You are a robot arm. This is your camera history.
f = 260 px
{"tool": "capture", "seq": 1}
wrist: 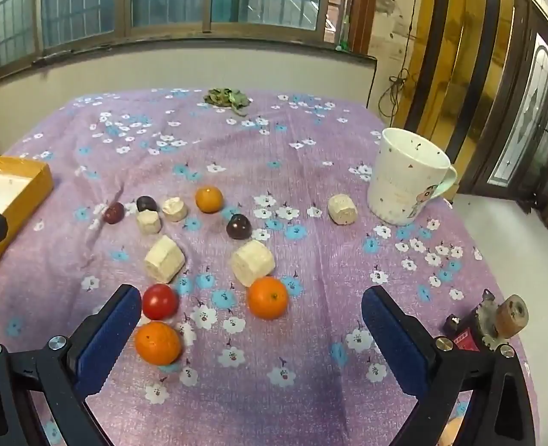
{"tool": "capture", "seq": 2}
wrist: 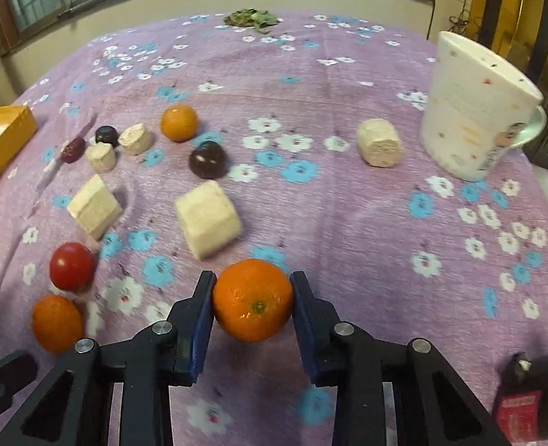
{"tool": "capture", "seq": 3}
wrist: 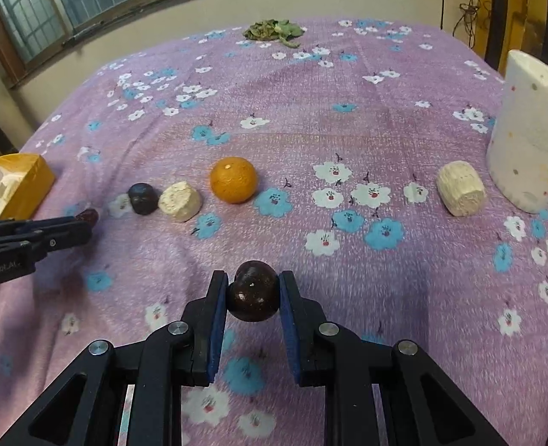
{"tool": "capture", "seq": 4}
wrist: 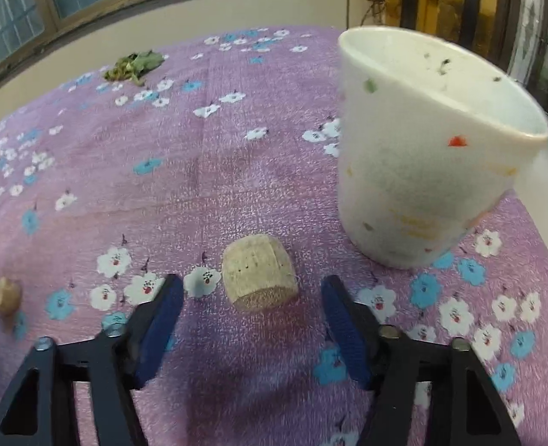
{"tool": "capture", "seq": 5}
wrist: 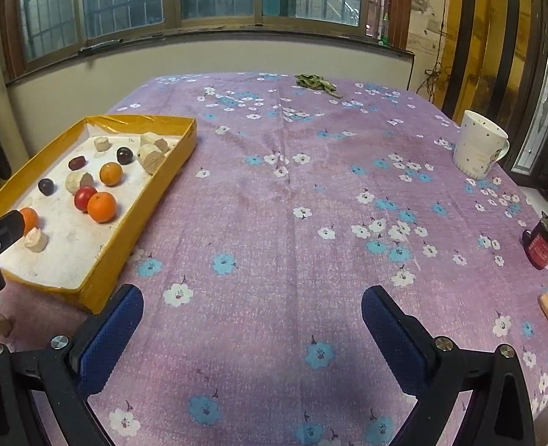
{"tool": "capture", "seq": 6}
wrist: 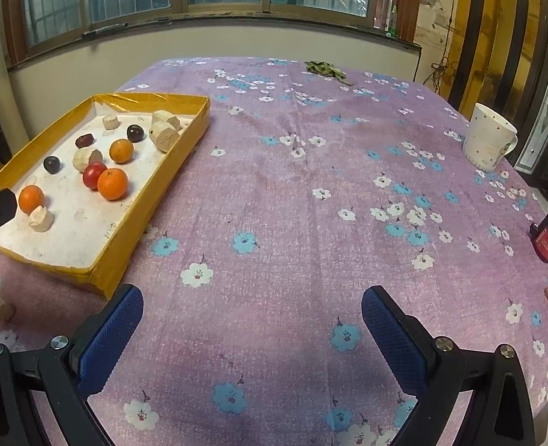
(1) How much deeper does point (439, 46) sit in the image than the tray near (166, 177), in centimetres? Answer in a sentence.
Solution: That's about 83.3 centimeters.
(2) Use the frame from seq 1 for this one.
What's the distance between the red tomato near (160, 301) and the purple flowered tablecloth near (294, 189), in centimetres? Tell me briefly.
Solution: Just about 22.9 centimeters.
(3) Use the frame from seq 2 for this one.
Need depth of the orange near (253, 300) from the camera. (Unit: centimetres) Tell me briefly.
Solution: Approximately 9.7 centimeters.
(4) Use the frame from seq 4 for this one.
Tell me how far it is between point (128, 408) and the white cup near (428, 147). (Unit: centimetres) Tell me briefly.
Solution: Roughly 10.6 centimeters.
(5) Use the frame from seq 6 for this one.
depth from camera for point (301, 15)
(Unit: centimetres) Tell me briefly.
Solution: Estimated at 110.2 centimeters.
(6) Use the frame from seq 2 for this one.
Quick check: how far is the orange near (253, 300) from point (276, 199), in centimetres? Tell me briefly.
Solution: Looks like 8.6 centimeters.
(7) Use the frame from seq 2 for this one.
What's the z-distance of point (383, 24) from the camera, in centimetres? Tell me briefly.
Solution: 44.3 centimeters from the camera.
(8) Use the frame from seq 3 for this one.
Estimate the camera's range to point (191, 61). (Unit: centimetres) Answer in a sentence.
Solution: It's 37.8 centimeters away.
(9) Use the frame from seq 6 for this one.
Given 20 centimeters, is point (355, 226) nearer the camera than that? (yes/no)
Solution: No
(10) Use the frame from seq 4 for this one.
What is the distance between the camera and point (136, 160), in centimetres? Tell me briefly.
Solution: Estimated at 20.0 centimeters.
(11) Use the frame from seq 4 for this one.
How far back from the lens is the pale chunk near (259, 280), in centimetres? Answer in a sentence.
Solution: I'd say 10.8 centimeters.
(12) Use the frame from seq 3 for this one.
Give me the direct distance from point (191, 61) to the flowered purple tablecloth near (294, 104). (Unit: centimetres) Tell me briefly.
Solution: Somewhere around 26.4 centimeters.
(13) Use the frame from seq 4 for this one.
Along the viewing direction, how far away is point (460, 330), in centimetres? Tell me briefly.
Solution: Around 10.9 centimeters.
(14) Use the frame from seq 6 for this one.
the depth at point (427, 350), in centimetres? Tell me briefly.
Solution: 6.5 centimeters.
